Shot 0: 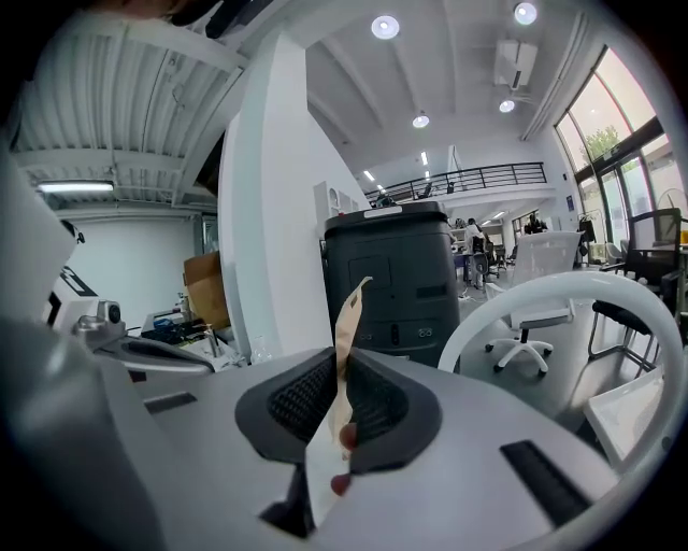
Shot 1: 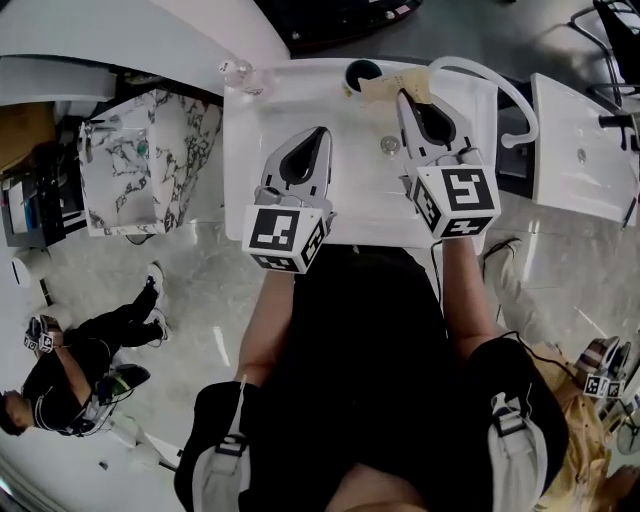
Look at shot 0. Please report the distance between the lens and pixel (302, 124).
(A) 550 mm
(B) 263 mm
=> A
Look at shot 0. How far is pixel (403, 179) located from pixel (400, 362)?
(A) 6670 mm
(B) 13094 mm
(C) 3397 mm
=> A
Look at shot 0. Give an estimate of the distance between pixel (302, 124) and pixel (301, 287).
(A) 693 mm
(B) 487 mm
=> A
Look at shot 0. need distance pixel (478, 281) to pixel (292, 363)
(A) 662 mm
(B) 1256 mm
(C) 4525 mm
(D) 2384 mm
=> C
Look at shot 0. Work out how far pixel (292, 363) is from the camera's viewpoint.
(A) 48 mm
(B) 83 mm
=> B
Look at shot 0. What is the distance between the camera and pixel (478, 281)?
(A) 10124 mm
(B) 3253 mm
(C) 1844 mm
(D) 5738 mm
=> B
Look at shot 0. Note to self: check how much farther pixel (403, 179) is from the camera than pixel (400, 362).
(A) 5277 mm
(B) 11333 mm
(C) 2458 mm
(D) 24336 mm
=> A
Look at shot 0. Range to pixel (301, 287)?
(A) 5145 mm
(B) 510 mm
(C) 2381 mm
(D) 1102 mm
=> B
